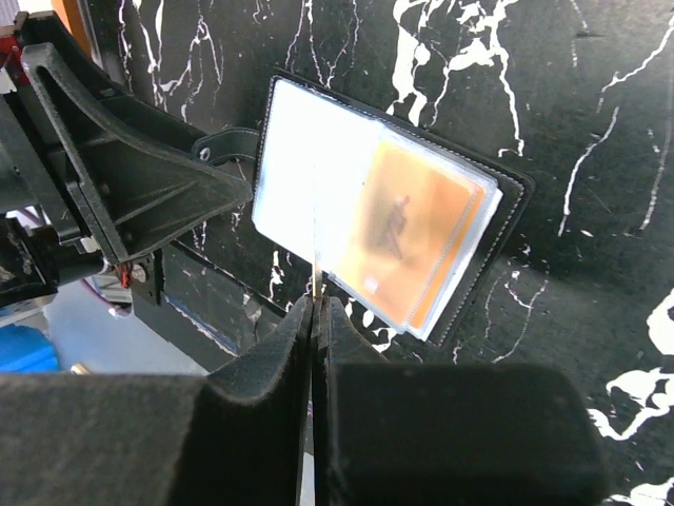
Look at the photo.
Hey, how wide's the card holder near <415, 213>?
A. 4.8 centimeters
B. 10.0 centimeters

B

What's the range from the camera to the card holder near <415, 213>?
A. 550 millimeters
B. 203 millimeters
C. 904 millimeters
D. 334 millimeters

B

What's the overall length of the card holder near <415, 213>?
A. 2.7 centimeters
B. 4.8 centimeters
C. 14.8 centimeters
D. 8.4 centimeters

C

